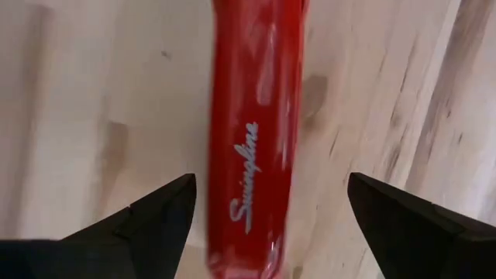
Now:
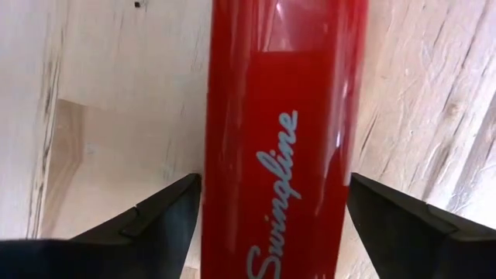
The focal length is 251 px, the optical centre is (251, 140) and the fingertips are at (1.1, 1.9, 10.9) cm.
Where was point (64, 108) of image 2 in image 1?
[112, 129]
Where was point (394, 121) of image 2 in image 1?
[353, 132]
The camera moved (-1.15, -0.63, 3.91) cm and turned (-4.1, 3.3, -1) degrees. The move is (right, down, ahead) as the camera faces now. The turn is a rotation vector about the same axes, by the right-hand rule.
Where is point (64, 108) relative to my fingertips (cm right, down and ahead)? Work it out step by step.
In image 1: (112, 129)
Lens distortion: small
Without the rotation = (112, 129) rotated by (4.1, -3.3, 1) degrees = (92, 108)
Shift in x = 92 − 64 = 28 px
Pixels from centre = 92 − 251 = -159 px
Depth = (focal length × move right − pixels from centre × move ahead) / shift = (251 × (-1.15) − (-159) × 3.91) / 28 = (-288.65 − (-621.69)) / 28 = 333.04 / 28 = 11.9 cm
Right of the camera = (x − centre x) × depth / focal length = (64 − 251) × 11.9 / 251 = -8.9 cm
Down from the camera = (y − centre y) × depth / focal length = (108 − 140) × 11.9 / 251 = -1.5 cm
Offset = (right, down, depth) − fingertips = (-8.9, -1.5, 11.9) − (1.1, 1.9, 10.9) = (-10.0, -3.4, 1.0) cm
Would closing now pinch that exact spot? no
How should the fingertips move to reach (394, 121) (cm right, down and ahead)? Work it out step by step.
In image 1: (353, 132)
Lens distortion: small
Without the rotation = (353, 132) rotated by (4.1, -3.3, 1) degrees = (337, 116)
Shift in x = 337 − 394 = -57 px
Pixels from centre = 337 − 251 = 86 px
Depth = (focal length × move right − pixels from centre × move ahead) / shift = (251 × (-1.15) − 86 × 3.91) / (-57) = (-288.65 − 336.26) / (-57) = -624.91 / (-57) = 11.0 cm
Right of the camera = (x − centre x) × depth / focal length = (394 − 251) × 11.0 / 251 = 6.3 cm
Down from the camera = (y − centre y) × depth / focal length = (121 − 140) × 11.0 / 251 = -0.8 cm
Offset = (right, down, depth) − fingertips = (6.3, -0.8, 11.0) − (1.1, 1.9, 10.9) = (5.2, -2.7, 0.1) cm
Would closing now pinch that exact spot? no
